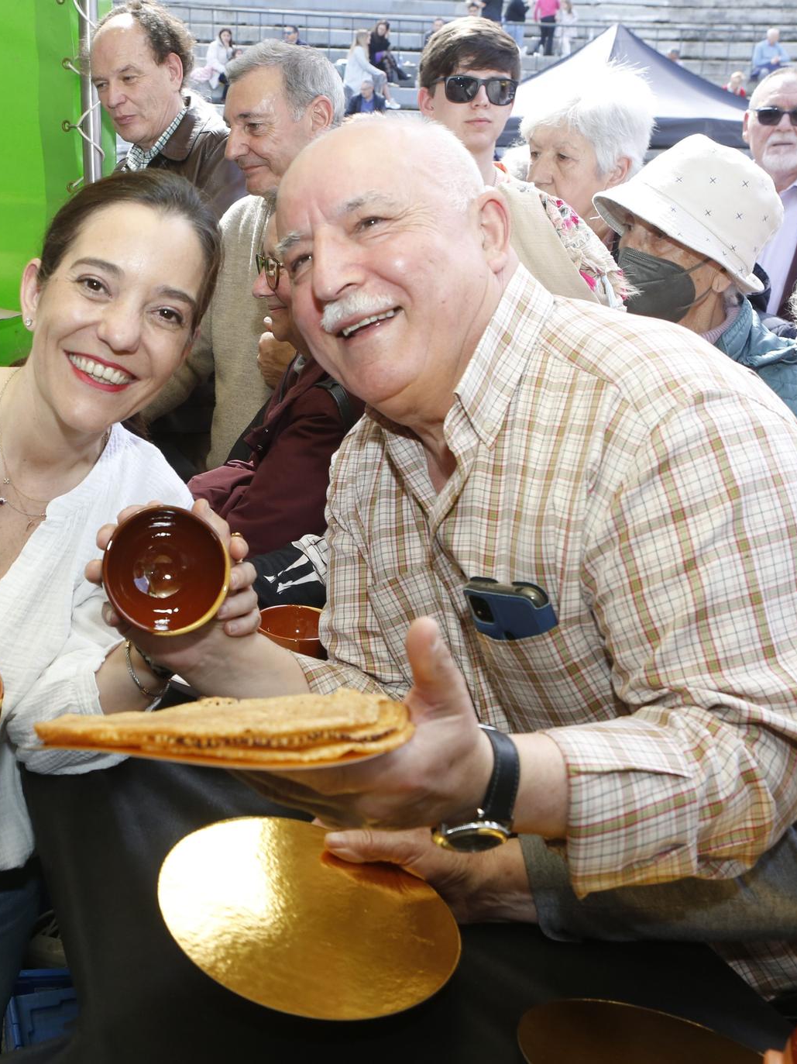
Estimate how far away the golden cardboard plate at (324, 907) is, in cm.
111.9
